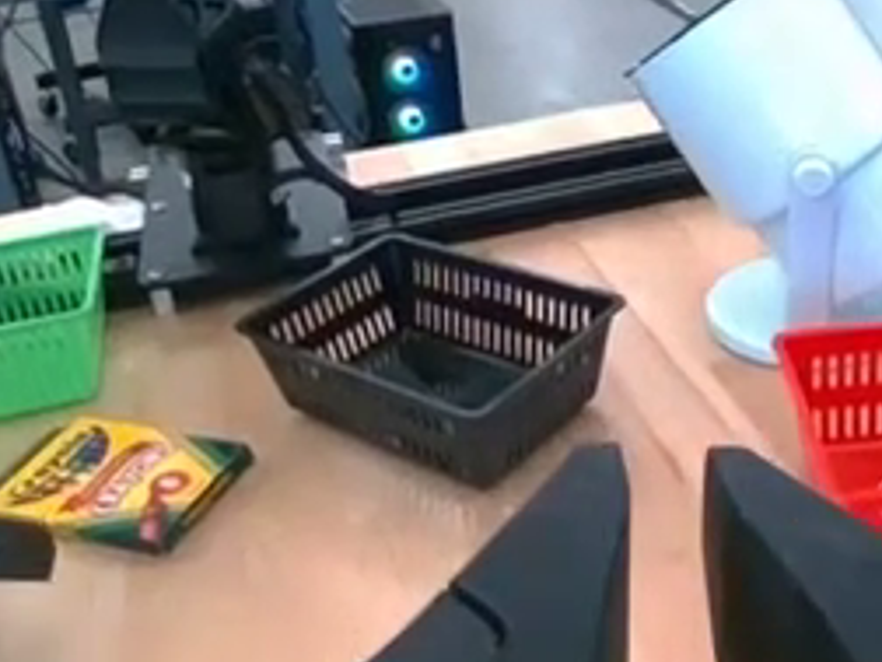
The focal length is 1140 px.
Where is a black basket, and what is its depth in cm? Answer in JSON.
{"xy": [428, 348], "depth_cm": 60.5}
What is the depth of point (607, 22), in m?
4.006
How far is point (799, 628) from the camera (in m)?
0.078
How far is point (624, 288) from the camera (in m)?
0.654
